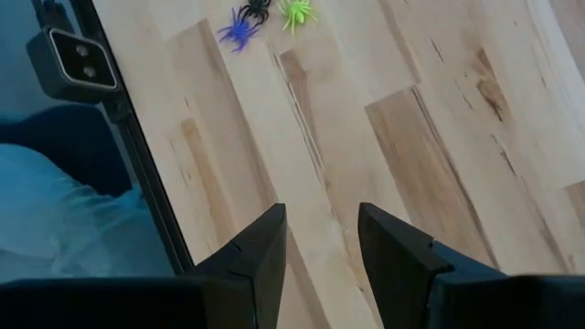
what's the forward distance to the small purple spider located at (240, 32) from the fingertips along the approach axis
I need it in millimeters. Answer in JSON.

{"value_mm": 166}

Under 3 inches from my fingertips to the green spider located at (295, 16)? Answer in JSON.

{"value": false}

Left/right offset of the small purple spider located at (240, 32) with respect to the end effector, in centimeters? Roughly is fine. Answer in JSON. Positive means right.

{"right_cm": -6}

